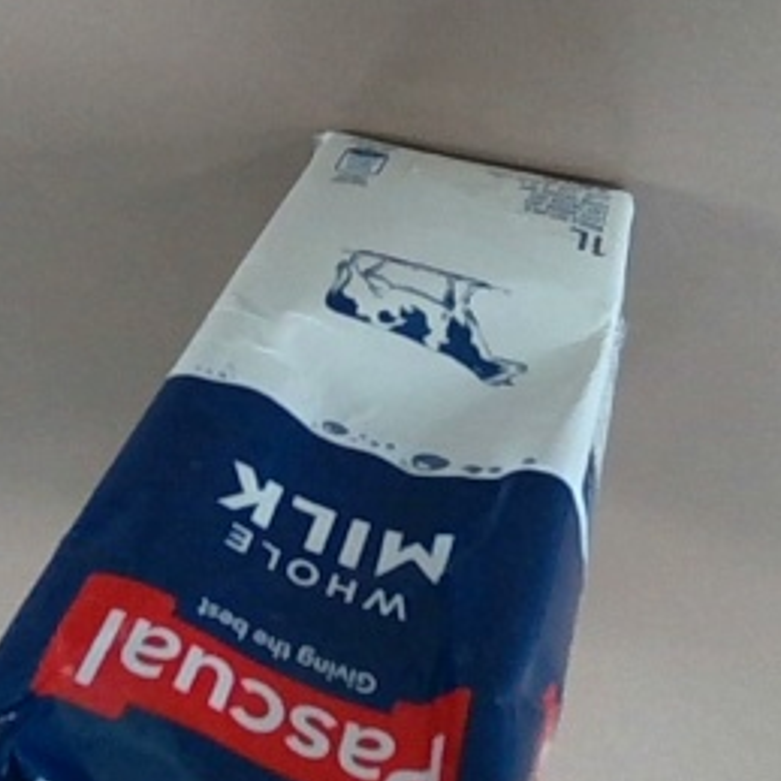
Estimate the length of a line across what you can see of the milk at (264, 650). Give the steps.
Real span ≈ 7.6 cm
Endpoints: (26, 603), (558, 709)
Span in the image = √((558 − 26)² + (709 − 603)²) = 542 px
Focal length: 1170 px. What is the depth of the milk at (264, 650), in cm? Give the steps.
Depth = focal length × real span ÷ span in the image = 1170 × 7.6 ÷ 542 = 16.4 cm
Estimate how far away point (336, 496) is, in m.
0.178
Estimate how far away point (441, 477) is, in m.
0.183
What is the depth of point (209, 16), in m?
0.271
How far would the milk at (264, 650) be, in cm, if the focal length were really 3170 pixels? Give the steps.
Depth = focal length × real span ÷ span in the image = 3170 × 7.6 ÷ 542 = 44.5 cm
